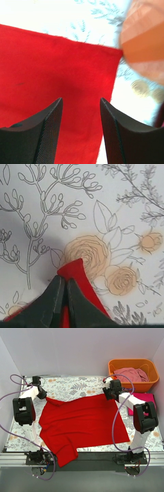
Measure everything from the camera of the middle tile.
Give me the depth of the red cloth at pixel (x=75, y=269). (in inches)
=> That's 6.9 in.
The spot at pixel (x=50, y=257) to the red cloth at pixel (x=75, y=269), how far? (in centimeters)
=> I'd say 2.0 cm.
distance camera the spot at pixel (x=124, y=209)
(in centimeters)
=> It's roughly 17.6 cm from the lens.
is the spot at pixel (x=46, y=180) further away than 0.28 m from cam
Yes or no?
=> no
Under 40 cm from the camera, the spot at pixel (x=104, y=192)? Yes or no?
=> yes
